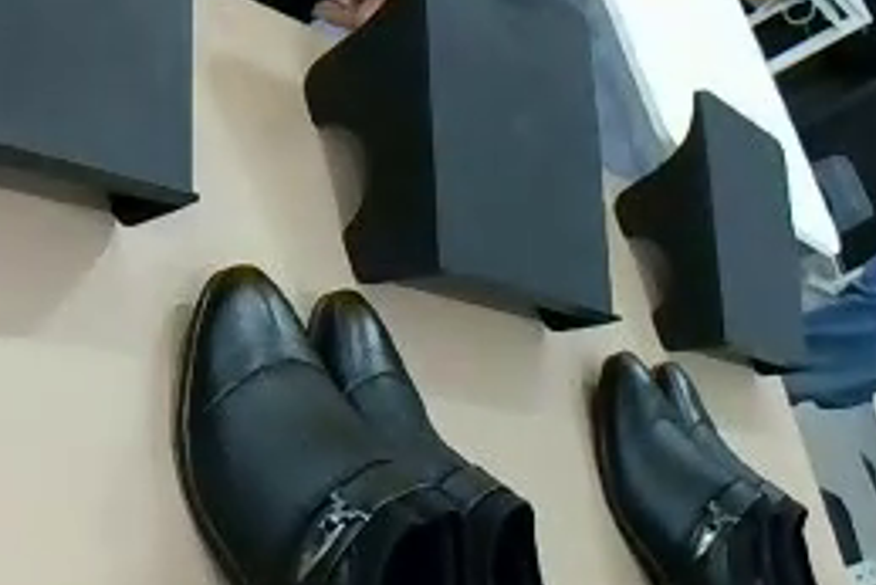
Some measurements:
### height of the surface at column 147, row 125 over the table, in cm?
6.8 cm

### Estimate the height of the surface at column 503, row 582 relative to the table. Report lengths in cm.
9.1 cm

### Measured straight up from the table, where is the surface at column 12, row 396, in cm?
0.0 cm

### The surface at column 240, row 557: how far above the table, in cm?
2.0 cm

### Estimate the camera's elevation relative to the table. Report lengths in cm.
41.6 cm

